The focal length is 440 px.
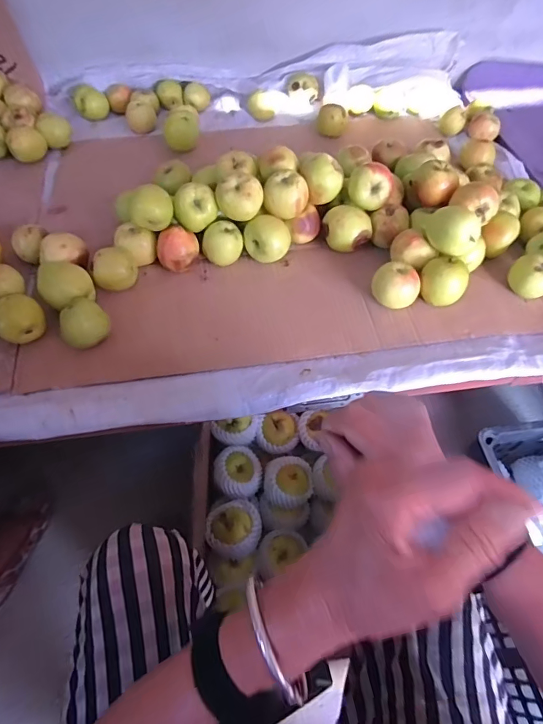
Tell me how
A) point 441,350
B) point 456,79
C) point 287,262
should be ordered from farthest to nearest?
1. point 456,79
2. point 287,262
3. point 441,350

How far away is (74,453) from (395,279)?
2.356ft

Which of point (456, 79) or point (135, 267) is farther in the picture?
point (456, 79)

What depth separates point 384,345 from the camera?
1.904 ft

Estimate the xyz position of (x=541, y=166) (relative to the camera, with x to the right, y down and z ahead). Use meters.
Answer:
(0.500, -0.362, 0.809)

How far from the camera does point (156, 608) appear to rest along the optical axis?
0.358 m

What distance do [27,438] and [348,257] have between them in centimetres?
49.8

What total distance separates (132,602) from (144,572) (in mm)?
23

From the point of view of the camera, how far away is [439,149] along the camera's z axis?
76.4 centimetres

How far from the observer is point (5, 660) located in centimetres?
75.2

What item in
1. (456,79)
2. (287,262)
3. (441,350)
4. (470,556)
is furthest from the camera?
(456,79)

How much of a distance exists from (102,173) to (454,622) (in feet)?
2.842

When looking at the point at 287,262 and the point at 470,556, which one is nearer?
the point at 470,556

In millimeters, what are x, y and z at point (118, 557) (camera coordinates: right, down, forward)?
(-130, 167, 371)

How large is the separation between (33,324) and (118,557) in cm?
33.0

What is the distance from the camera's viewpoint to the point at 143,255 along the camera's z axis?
627 millimetres

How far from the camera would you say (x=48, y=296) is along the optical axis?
0.563 meters

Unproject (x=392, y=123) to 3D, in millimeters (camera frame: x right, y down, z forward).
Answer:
(252, -495, 906)

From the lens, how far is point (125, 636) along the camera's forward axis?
0.348 m

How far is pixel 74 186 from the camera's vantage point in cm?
78.1

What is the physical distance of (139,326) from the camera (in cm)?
58.6

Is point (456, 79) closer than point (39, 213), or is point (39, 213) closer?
point (39, 213)

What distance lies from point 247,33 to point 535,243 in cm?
70.2
